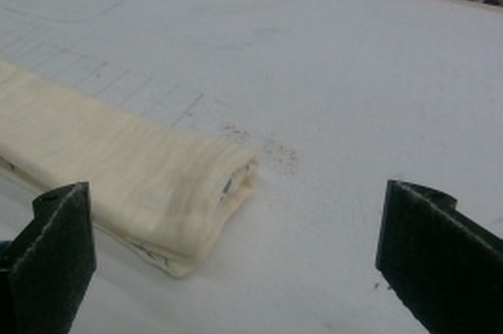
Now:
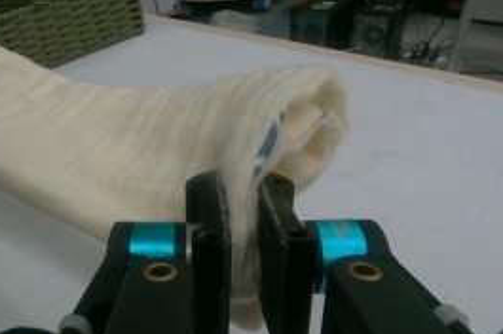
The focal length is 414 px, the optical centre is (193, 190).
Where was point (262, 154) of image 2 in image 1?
moved
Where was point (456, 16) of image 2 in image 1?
out of view
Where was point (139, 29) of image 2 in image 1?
out of view
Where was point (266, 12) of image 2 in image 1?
out of view
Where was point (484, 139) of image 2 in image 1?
[348, 16]
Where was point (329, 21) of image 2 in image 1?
out of view
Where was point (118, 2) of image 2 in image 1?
out of view
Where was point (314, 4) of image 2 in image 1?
out of view
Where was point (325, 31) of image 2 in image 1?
out of view
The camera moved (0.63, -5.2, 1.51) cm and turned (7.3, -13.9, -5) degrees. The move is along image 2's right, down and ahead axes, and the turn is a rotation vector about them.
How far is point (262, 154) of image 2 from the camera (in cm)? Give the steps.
In image 1: it moved, so can't triangulate
Estimated depth ~ 9.8 cm
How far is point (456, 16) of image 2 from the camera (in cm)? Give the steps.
In image 1: out of view, so can't triangulate
Estimated depth ~ 245.1 cm
